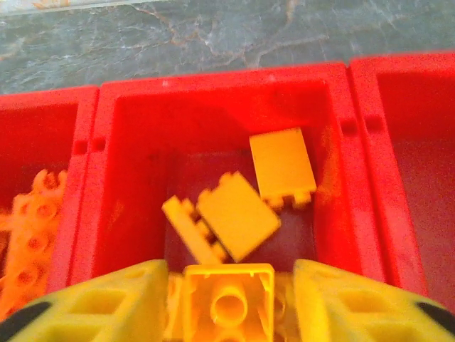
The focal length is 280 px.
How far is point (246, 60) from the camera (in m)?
0.23
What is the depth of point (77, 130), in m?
0.13
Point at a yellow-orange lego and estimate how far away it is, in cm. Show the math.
Pixel: (285, 176)
Edge pixels: (276, 131), (289, 196)
Apparent size = √((289 - 276)² + (196 - 131)²) = 66 px
Real size ≈ 4.0 cm
Depth = focal length × real size / apparent size = 280 × 4.0 / 66 = 17.0 cm
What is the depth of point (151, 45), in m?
0.25
